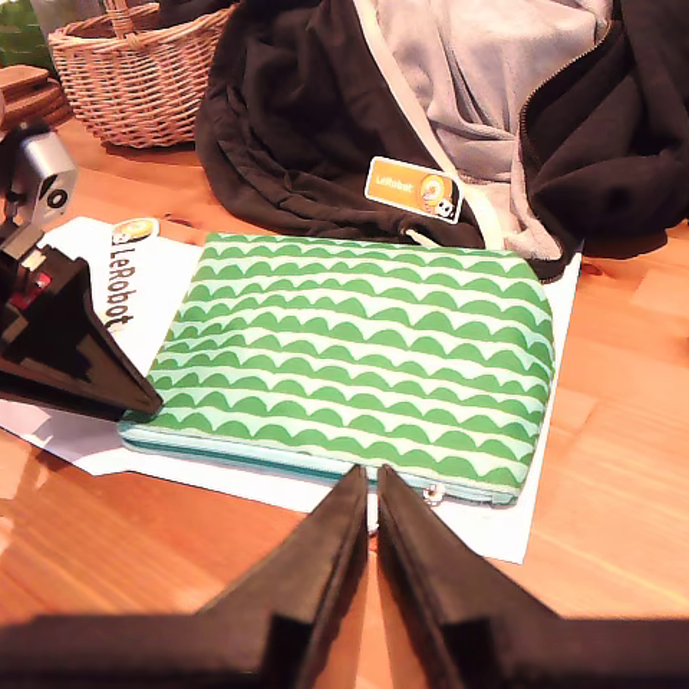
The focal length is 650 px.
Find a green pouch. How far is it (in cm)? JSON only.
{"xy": [315, 358], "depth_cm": 33.9}
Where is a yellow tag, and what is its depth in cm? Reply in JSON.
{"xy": [401, 185], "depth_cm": 54.0}
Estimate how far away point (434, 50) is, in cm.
51.2
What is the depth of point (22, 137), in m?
0.338
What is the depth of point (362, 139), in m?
0.576
